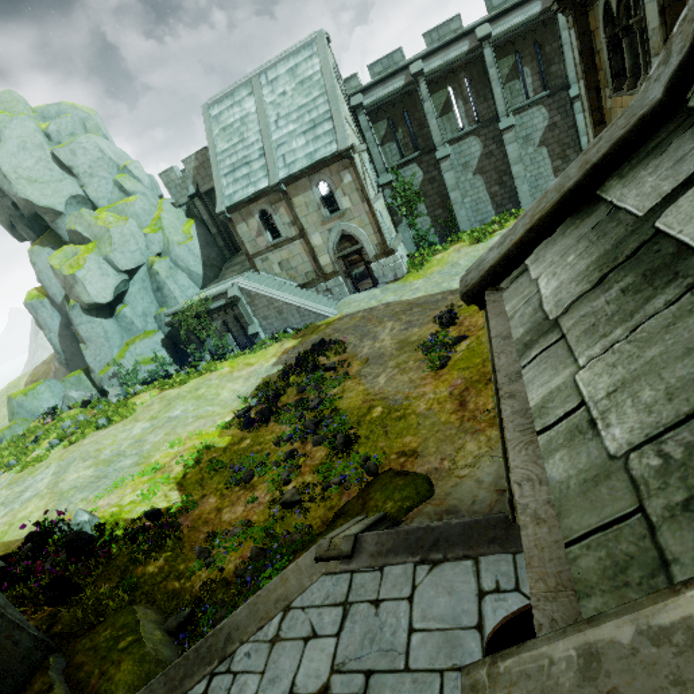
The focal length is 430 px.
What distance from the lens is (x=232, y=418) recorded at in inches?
699

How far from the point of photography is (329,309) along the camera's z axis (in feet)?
83.0

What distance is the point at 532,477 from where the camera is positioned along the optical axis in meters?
1.98

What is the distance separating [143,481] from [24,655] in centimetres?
638

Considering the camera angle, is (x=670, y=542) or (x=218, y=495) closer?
(x=670, y=542)

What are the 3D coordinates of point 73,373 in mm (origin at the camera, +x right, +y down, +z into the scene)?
(-18665, 1926, 29972)

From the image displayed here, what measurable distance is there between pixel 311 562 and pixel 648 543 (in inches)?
274

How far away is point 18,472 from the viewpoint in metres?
19.4

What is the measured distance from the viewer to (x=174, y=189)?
31.6 meters

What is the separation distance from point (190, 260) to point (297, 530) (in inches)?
954

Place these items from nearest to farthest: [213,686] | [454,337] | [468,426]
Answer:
[213,686], [468,426], [454,337]

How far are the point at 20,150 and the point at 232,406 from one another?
23.3 m

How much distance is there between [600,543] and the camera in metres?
1.49

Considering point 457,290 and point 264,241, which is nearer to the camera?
point 457,290

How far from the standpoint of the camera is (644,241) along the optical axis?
102 inches

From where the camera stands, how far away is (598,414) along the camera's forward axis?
6.29 ft

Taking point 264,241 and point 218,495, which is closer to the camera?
point 218,495

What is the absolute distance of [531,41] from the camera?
23504mm

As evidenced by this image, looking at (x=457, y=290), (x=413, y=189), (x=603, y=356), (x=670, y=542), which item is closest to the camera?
(x=670, y=542)

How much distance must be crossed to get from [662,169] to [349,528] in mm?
7341

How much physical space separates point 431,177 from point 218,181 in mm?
12879

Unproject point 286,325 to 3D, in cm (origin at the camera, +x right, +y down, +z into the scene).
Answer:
(-356, -122, 2587)

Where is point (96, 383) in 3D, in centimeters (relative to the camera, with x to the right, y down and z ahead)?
(-1635, 246, 2857)
